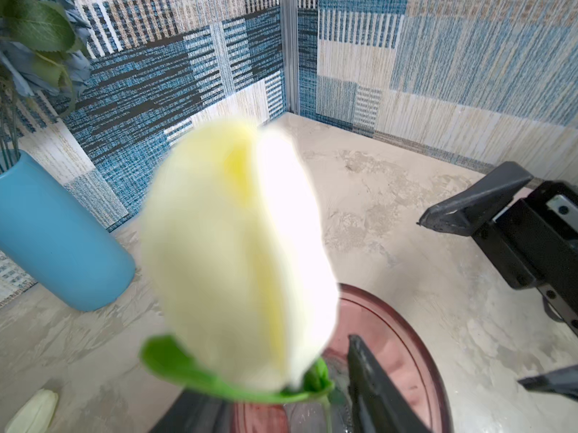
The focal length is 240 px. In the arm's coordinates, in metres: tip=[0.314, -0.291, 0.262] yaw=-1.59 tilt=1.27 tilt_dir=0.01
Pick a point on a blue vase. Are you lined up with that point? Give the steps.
Blue vase: pixel (22, 209)
Where the gripper would land, going straight down: (304, 432)
Offset right in the picture ≈ -0.283 m
Offset up in the picture ≈ 0.152 m
Picture right, in the arm's axes = (cos(yaw), sin(yaw)) = (cos(-1.59), sin(-1.59)) = (-0.019, -1.000)
Picture up, in the arm's axes = (-sin(yaw), cos(yaw)) = (1.000, -0.019)
Move = offset right × picture right + offset up × picture up = -0.283 × (-0.019, -1.000) + 0.152 × (1.000, -0.019) = (0.157, 0.280) m
New position = tip + move = (0.314, -0.291) + (0.157, 0.280) = (0.471, -0.011) m
Length of the move = √(0.157² + 0.280²) = 0.321 m
Lined up (within 0.02 m)? 0.321 ≥ 0.02, so no
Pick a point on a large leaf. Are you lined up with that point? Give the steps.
Large leaf: pixel (39, 26)
Where the gripper would land, going straight down: (304, 432)
Offset right in the picture ≈ -0.194 m
Offset up in the picture ≈ 0.205 m
Picture right, in the arm's axes = (cos(yaw), sin(yaw)) = (cos(-1.59), sin(-1.59)) = (-0.019, -1.000)
Picture up, in the arm's axes = (-sin(yaw), cos(yaw)) = (1.000, -0.019)
Move = offset right × picture right + offset up × picture up = -0.194 × (-0.019, -1.000) + 0.205 × (1.000, -0.019) = (0.209, 0.190) m
New position = tip + move = (0.314, -0.291) + (0.209, 0.190) = (0.523, -0.101) m
Length of the move = √(0.209² + 0.190²) = 0.282 m
Lined up (within 0.02 m)? 0.282 ≥ 0.02, so no
